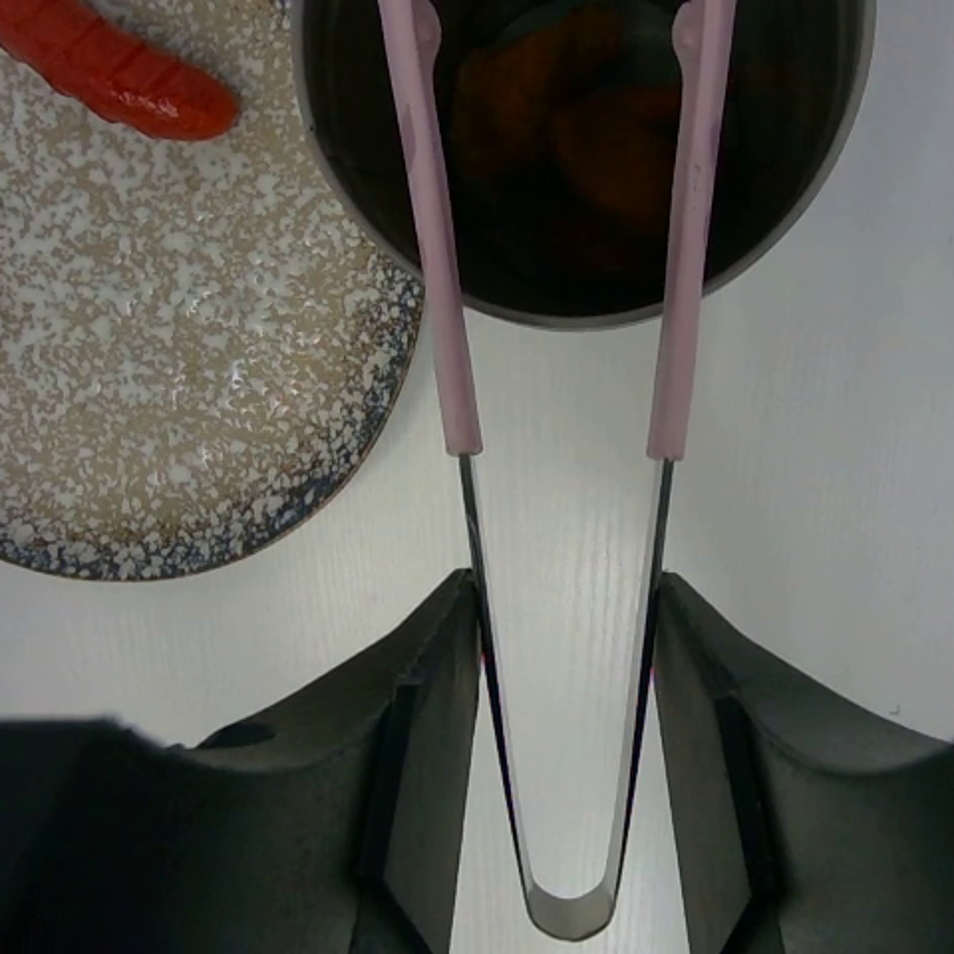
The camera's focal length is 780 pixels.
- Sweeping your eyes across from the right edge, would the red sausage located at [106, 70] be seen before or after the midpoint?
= after
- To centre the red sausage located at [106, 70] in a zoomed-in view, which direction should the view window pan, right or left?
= left
